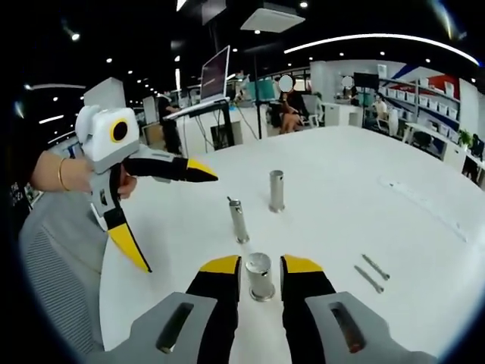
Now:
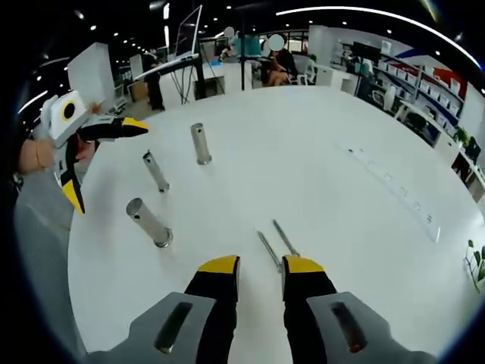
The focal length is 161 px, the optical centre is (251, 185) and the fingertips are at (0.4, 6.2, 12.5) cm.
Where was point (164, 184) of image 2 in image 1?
[245, 235]
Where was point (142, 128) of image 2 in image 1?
[210, 175]
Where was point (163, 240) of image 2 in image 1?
[266, 295]
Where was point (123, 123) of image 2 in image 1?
[188, 165]
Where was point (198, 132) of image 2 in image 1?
[279, 179]
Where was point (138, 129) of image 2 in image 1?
[205, 175]
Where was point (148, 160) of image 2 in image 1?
[237, 208]
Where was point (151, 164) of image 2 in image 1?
[238, 213]
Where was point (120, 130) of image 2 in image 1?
[182, 173]
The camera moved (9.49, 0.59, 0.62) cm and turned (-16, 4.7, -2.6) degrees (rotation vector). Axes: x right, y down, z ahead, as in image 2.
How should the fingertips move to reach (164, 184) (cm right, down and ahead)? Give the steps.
In image 1: (245, 235)
Lens distortion: too large to triangulate
Estimated depth ~ 20.2 cm
Right of the camera ~ -12.2 cm
Down from the camera ~ -0.1 cm
Offset = (right, down, depth) - fingertips = (-12.2, -0.1, 20.2) - (0.4, 6.2, 12.5) = (-12.6, -6.3, 7.7) cm
Is that point where the fingertips would close? no
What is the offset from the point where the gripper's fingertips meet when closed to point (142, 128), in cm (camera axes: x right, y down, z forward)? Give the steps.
In image 1: (210, 175)
Lens distortion: too large to triangulate
Estimated depth ~ 19.0 cm
Right of the camera ~ -16.6 cm
Down from the camera ~ -8.6 cm
Offset = (right, down, depth) - fingertips = (-16.6, -8.6, 19.0) - (0.4, 6.2, 12.5) = (-17.0, -14.8, 6.5) cm
Is that point where the fingertips would close? no
